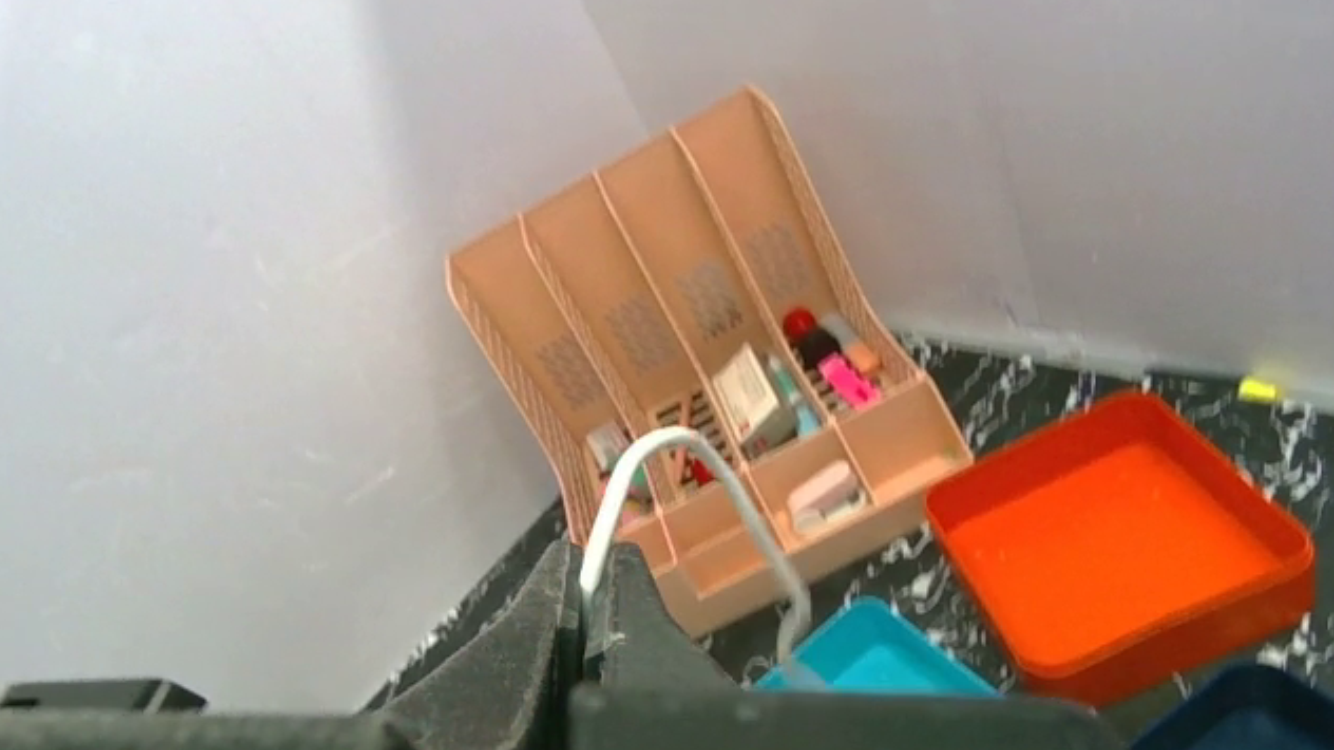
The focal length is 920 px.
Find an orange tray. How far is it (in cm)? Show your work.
Location: (1134, 565)
Opposite edges: (984, 612), (1252, 487)
Size in pixels = √((1252 - 984)² + (612 - 487)²) = 296 px
Real size ≈ 19.0 cm
Distance from the camera = focal length × real size / size in pixels = 920 × 19.0 / 296 = 59.1 cm
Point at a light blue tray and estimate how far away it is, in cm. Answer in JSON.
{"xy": [866, 653], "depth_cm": 67.7}
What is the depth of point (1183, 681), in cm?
56.6
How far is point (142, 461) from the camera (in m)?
0.76
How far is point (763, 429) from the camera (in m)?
0.85
